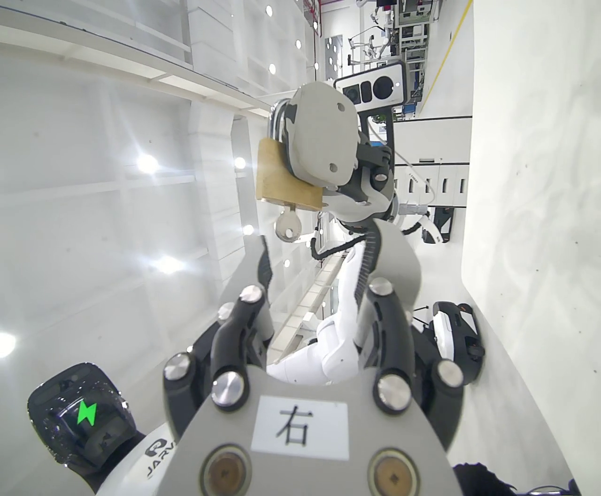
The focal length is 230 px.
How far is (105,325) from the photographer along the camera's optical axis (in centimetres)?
263.4

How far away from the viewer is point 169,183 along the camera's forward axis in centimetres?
317.5

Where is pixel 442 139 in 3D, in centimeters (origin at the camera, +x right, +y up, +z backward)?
(113.3, 78.8, -178.2)

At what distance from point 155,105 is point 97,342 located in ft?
10.301

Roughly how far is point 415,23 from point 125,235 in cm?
606.1

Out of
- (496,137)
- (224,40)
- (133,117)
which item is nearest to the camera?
(496,137)

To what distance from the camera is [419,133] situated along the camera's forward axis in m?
1.824

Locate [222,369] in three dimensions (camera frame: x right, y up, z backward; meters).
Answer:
(-0.023, -0.038, -0.063)

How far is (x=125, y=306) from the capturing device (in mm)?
2818

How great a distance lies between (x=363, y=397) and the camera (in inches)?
2.19

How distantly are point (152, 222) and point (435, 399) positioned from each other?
3642 millimetres

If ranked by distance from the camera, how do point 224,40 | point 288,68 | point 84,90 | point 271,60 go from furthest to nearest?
point 288,68
point 271,60
point 224,40
point 84,90

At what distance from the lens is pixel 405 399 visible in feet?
0.174

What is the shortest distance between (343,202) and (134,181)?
3.459 metres

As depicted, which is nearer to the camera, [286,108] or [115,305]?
[286,108]

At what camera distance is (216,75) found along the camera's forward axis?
3.411m

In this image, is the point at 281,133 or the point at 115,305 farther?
the point at 115,305

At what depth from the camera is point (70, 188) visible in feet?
7.298

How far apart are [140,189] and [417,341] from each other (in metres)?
3.582

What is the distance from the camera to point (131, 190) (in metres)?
2.767

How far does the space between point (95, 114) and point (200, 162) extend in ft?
4.498

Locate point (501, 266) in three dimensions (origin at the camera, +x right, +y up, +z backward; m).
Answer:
(0.307, -0.045, -0.334)
